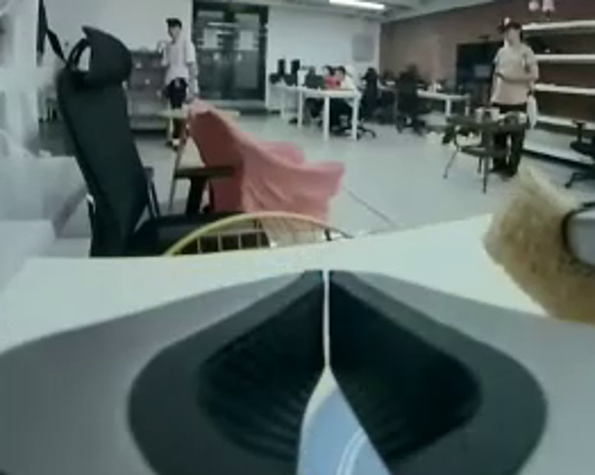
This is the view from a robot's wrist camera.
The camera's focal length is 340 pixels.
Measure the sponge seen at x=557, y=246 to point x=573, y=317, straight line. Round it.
4 centimetres.

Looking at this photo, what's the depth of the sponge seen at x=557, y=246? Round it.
15 centimetres.

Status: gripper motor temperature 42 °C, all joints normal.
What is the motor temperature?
42 °C

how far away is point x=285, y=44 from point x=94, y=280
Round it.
510 centimetres.

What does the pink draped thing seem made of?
Fabric

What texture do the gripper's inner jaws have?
Ribbed

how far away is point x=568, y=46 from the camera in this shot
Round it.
325 centimetres.

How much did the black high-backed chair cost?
Can't tell from the photo

